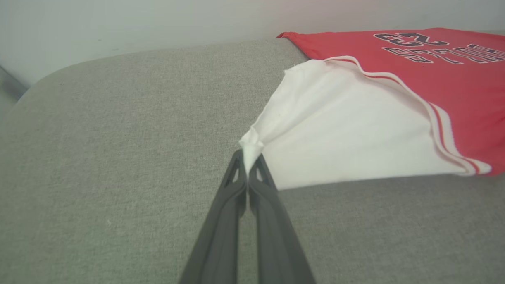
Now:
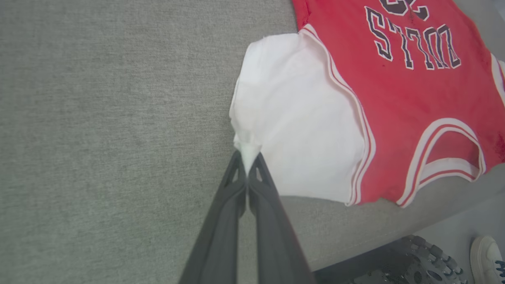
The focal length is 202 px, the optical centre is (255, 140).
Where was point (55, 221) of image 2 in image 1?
out of view
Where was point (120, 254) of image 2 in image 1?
out of view
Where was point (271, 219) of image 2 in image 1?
on the gripper
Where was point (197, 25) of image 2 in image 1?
[330, 233]
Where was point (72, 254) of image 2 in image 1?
out of view
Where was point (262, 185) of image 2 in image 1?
on the gripper
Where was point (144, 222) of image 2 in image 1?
out of view
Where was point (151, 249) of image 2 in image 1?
out of view
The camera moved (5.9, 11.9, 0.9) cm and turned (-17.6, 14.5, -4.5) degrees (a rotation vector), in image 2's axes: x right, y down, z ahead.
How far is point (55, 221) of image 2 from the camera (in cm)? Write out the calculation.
In image 1: out of view, so can't triangulate
Depth: about 11.9 cm
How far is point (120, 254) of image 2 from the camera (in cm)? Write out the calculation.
In image 1: out of view, so can't triangulate
Depth: about 12.7 cm
